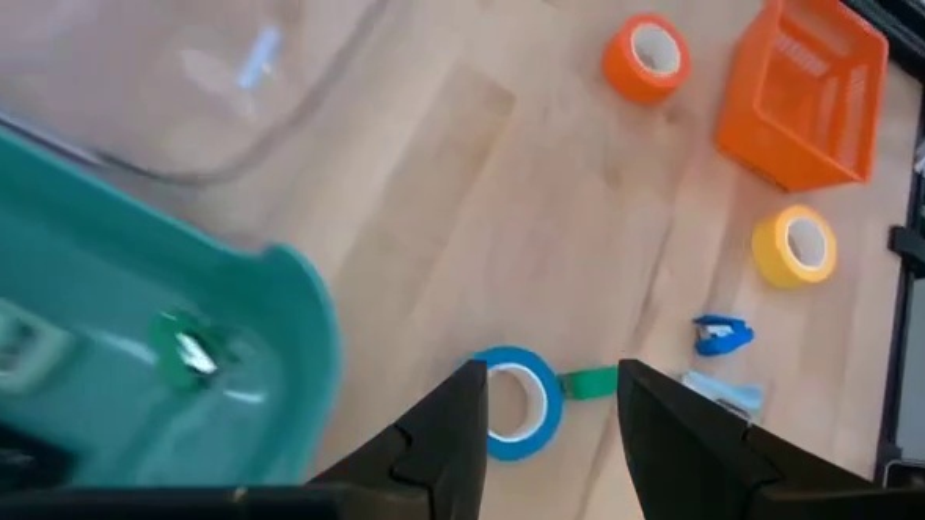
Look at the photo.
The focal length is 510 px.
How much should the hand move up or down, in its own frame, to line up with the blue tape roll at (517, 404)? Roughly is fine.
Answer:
down by 11 centimetres
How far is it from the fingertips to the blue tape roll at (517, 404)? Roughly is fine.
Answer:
~19 centimetres
